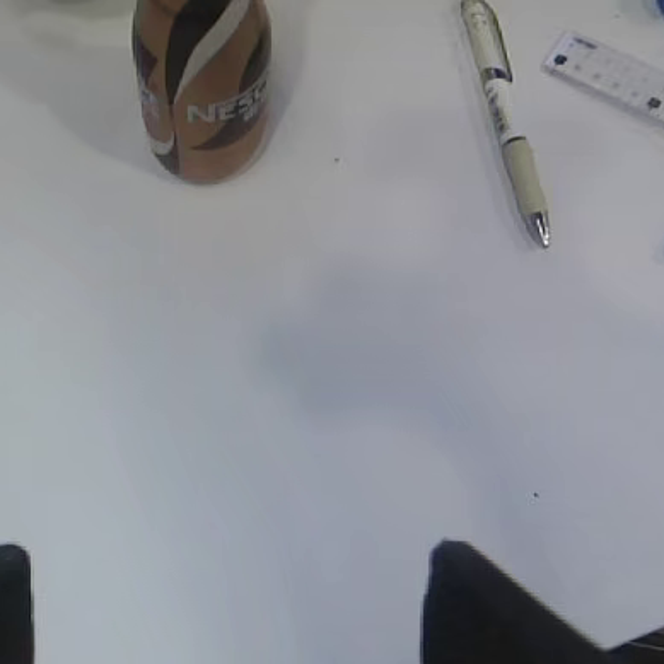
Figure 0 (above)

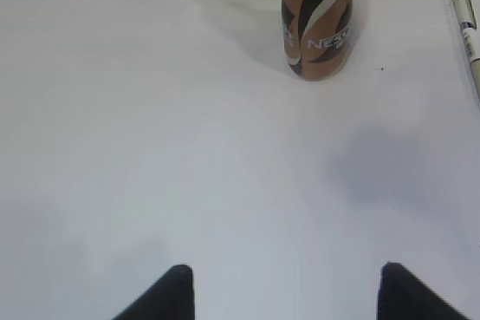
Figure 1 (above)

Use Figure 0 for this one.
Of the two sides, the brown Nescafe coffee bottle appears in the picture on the left.
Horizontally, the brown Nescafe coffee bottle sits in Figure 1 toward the right.
